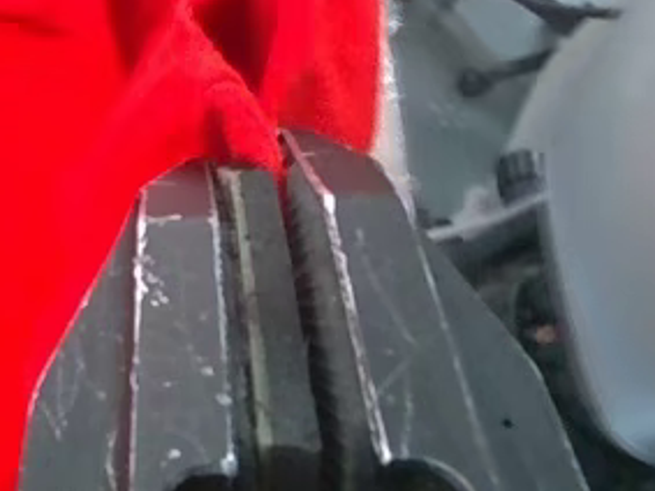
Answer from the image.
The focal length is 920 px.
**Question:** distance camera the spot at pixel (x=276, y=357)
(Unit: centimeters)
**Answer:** 6.5 centimeters.

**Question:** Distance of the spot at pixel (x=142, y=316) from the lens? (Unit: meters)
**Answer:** 0.063 meters.

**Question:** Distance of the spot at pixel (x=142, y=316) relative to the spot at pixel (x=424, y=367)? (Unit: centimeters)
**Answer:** 1.9 centimeters.

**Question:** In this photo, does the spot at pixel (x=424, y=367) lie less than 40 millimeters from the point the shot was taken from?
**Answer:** Nope.

